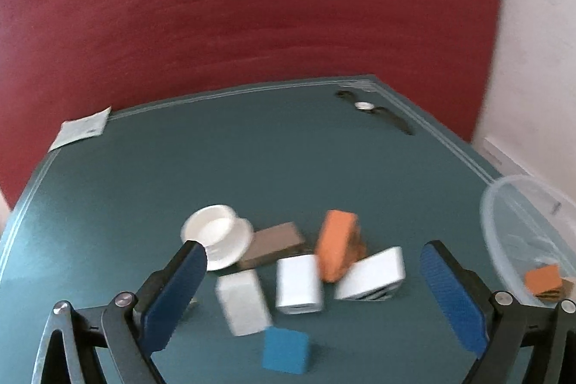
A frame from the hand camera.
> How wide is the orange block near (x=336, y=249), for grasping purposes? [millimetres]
42 mm
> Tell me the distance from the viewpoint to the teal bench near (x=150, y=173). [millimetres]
307 mm
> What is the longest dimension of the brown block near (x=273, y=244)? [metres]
0.053 m
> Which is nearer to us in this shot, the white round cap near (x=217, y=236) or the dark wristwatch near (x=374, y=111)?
the white round cap
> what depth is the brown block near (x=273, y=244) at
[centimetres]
22.2 cm
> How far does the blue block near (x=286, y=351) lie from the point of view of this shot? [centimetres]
14.8 cm
